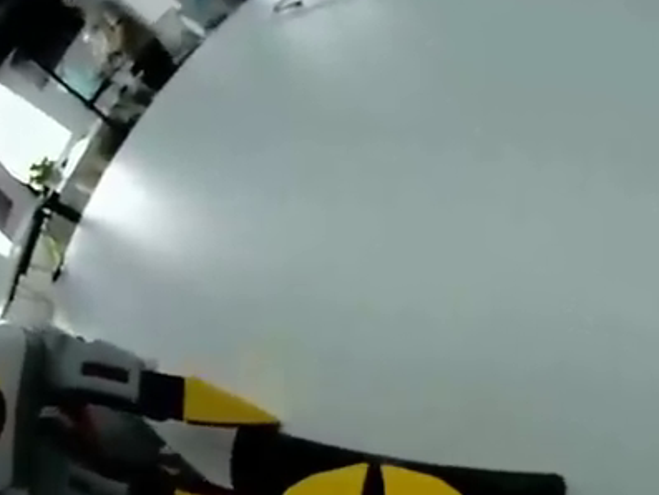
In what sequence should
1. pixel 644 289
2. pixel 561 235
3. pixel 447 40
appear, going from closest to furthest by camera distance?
pixel 644 289 < pixel 561 235 < pixel 447 40

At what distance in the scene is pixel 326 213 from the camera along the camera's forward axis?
0.702ft

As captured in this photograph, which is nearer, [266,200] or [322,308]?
[322,308]

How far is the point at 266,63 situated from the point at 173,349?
1.199 feet

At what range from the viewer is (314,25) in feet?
1.341

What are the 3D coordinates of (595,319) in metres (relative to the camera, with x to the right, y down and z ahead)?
(0.105, 0.025, 0.108)

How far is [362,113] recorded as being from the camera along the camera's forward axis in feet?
0.804

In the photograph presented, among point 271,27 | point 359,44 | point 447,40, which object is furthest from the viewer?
point 271,27

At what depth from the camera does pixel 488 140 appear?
0.577 ft

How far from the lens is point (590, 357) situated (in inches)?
4.03

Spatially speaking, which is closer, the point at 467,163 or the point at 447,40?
the point at 467,163

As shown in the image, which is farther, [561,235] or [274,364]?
[274,364]

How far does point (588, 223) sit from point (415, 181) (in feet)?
0.310

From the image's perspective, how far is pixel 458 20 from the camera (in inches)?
9.94

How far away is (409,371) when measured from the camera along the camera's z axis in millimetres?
141

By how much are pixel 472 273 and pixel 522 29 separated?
217mm

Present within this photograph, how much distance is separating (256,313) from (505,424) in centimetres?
15.0

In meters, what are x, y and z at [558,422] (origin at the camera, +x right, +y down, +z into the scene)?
(0.085, 0.063, 0.098)

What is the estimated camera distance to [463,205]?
166 millimetres

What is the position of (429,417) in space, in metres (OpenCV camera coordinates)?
(0.040, 0.069, 0.127)

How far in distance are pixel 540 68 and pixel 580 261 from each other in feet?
0.472

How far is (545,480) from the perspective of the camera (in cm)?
8.1

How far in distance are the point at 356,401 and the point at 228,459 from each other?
0.087 meters
